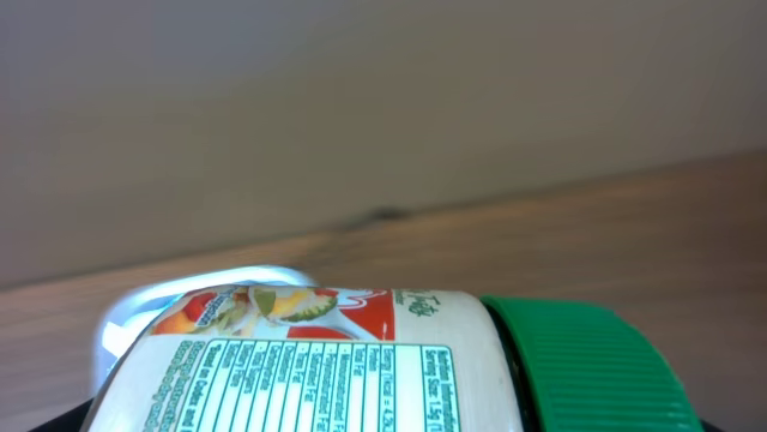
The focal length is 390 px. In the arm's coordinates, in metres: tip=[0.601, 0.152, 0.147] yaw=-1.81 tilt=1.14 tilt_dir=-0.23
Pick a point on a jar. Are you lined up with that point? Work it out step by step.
Jar: at (334, 367)
Going straight down, the gripper lands: below the picture
Offset right in the picture ≈ -0.006 m
Offset up in the picture ≈ -0.015 m, after correcting for the viewing angle (in raw pixels, the point is above the landing spot)
Picture right, in the arm's axes = (cos(yaw), sin(yaw)) = (cos(-1.81), sin(-1.81)) = (-0.237, -0.972)
Picture up, in the arm's axes = (-sin(yaw), cos(yaw)) = (0.972, -0.237)
Move = offset right × picture right + offset up × picture up = -0.006 × (-0.237, -0.972) + (-0.015) × (0.972, -0.237) = (-0.013, 0.009) m
Target = tip + move = (0.601, 0.152) + (-0.013, 0.009) = (0.588, 0.161) m
Distance to move = √((-0.013)² + 0.009²) = 0.016 m
Lined up (within 0.02 m)? 0.016 < 0.02, so yes
